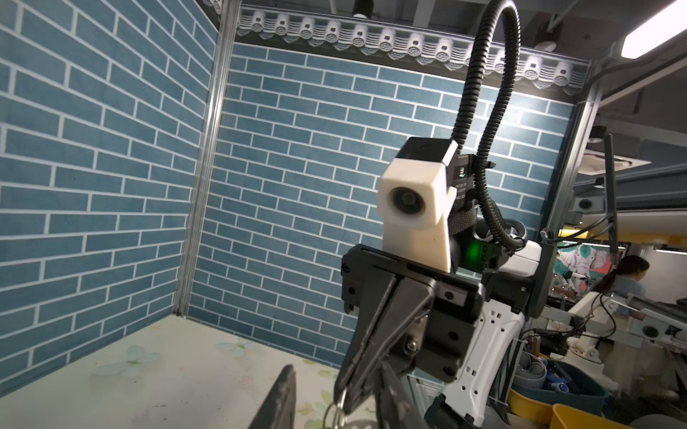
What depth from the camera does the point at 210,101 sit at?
750 mm

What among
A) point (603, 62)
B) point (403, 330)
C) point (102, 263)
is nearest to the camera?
point (403, 330)

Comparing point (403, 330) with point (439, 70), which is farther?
point (439, 70)

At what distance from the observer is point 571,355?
41.34 inches

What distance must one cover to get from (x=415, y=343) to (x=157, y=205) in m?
0.751

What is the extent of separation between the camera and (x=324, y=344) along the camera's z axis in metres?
0.777

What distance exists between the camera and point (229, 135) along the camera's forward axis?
2.541 feet

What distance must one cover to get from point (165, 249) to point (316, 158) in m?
0.518

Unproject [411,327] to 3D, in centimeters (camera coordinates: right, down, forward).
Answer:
(4.7, 5.3, 14.6)

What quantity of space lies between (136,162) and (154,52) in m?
0.241

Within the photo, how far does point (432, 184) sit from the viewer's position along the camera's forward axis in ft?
0.371

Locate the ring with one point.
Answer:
(340, 405)

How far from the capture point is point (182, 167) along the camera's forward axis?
2.347ft

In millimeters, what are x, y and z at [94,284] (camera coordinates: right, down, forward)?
(-538, 102, 540)

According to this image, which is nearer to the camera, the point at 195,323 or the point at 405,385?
the point at 405,385

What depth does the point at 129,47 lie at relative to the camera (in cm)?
50.2

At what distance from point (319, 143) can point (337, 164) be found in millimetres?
82

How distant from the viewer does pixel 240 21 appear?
2.436 feet
